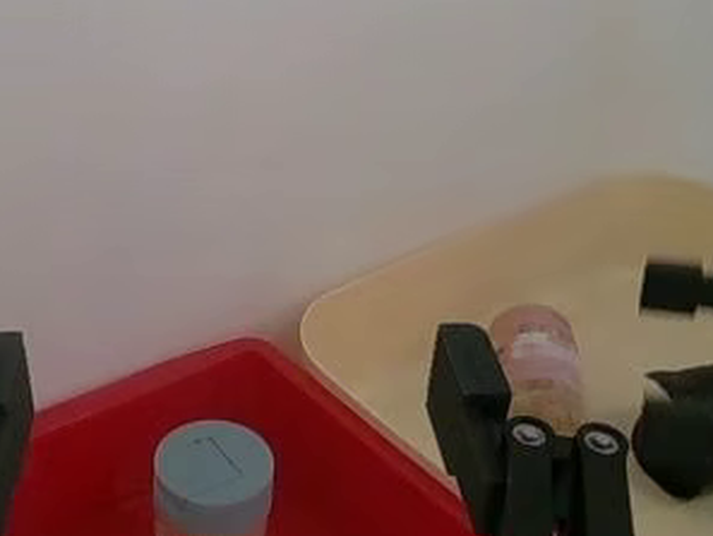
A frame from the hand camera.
In the comparison between the point at column 618, row 505 and the point at column 325, row 455, the closer to the camera is the point at column 618, row 505.
In the comparison between the point at column 488, row 263 and the point at column 339, row 30, the closer to the camera is the point at column 339, row 30.
The camera depth at the point at column 392, row 20 is 18.7 inches.
The point at column 250, row 116 sits 17.5 inches from the camera.
The actual distance between the point at column 392, row 20 and the point at column 250, row 116 is close to 3.5 inches.
Taking depth into account, the point at column 339, row 30 and the point at column 325, row 455 are 8.0 inches apart.
